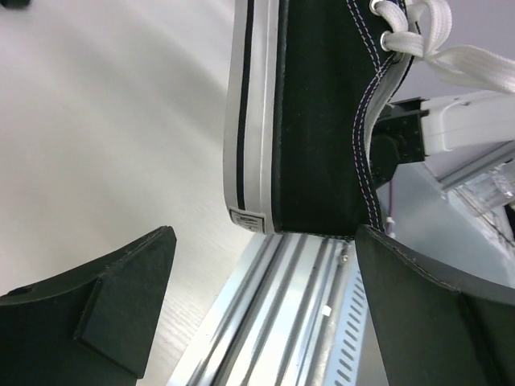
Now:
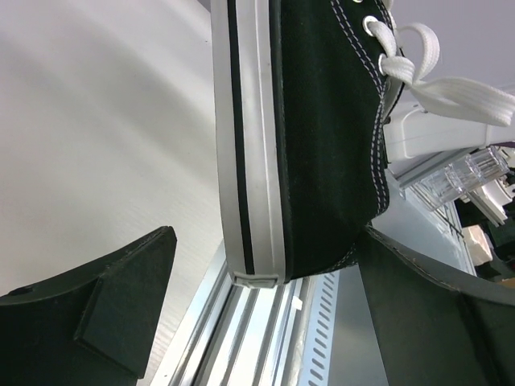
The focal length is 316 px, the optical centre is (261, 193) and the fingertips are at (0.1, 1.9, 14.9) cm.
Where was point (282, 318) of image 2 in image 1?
[308, 321]
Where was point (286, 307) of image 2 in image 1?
[312, 312]
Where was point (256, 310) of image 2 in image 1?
[281, 313]
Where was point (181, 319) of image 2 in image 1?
[203, 317]
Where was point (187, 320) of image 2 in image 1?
[211, 318]
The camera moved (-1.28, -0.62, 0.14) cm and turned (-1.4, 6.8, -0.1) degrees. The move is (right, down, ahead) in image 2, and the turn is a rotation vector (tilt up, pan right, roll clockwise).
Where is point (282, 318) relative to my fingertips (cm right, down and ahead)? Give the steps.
In image 1: (308, 321)
Lens distortion: small
Corrected for the turn = (308, 321) rotated by (1.4, -6.8, 0.1) degrees = (270, 311)
Parallax in x = 270 - 282 = -12 px
Pixels from centre = 270 - 261 = 9 px
Depth = (focal length * move right - pixels from centre * move ahead) / parallax = (316 * (-1.28) - 9 * 0.14) / (-12) = (-404.48 - 1.26) / (-12) = -405.74 / (-12) = 33.8 cm
Right of the camera = (x - centre x) * depth / focal length = (282 - 261) * 33.8 / 316 = 2.2 cm
Down from the camera = (y - centre y) * depth / focal length = (318 - 193) * 33.8 / 316 = 13.4 cm
From the fingertips = (right, down, depth) - fingertips = (2.2, 13.4, 33.8) - (0.1, 1.9, 14.9) = (2.1, 11.5, 18.9) cm
Would closing now pinch that exact spot? no
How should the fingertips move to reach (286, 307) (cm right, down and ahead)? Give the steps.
In image 1: (312, 312)
Lens distortion: small
Corrected for the turn = (312, 312) rotated by (1.4, -6.8, 0.1) degrees = (274, 302)
Parallax in x = 274 - 286 = -12 px
Pixels from centre = 274 - 261 = 13 px
Depth = (focal length * move right - pixels from centre * move ahead) / parallax = (316 * (-1.28) - 13 * 0.14) / (-12) = (-404.48 - 1.82) / (-12) = -406.3 / (-12) = 33.9 cm
Right of the camera = (x - centre x) * depth / focal length = (286 - 261) * 33.9 / 316 = 2.7 cm
Down from the camera = (y - centre y) * depth / focal length = (307 - 193) * 33.9 / 316 = 12.2 cm
From the fingertips = (right, down, depth) - fingertips = (2.7, 12.2, 33.9) - (0.1, 1.9, 14.9) = (2.6, 10.3, 19.0) cm
Would closing now pinch that exact spot? no
